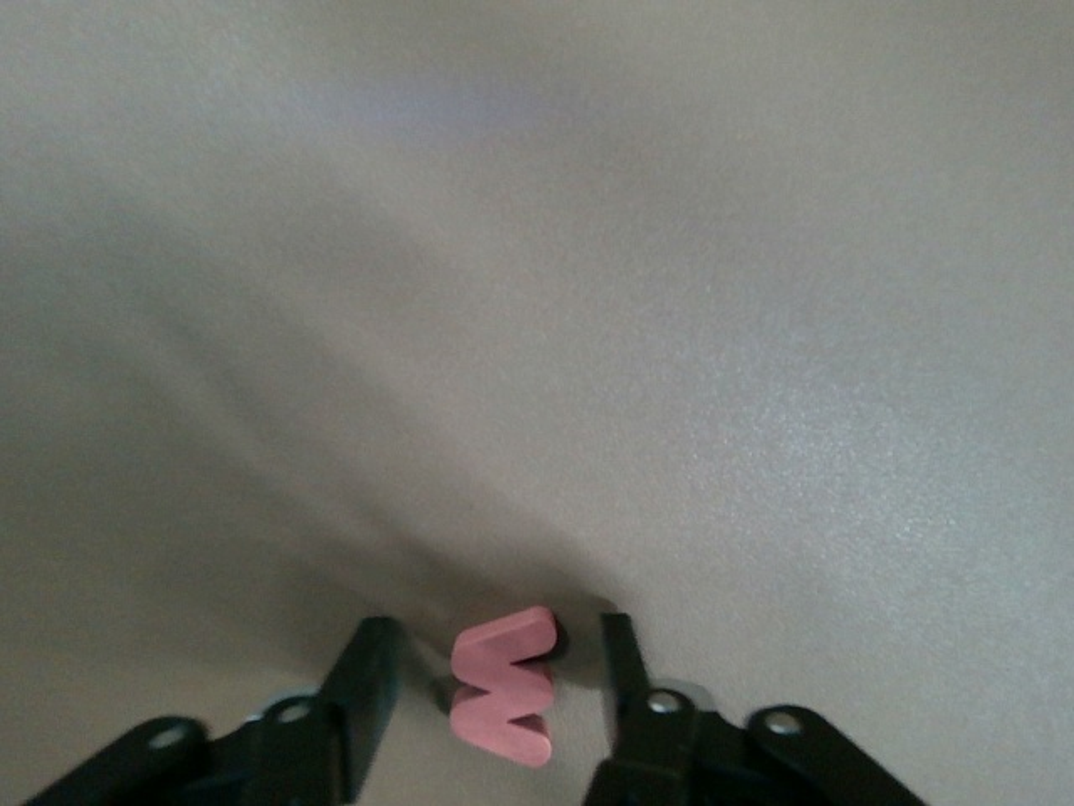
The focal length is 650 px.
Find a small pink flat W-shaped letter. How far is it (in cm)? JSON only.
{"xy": [502, 684], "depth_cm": 15.2}
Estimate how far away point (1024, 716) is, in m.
0.16
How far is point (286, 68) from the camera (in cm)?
14.7
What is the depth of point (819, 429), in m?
0.16
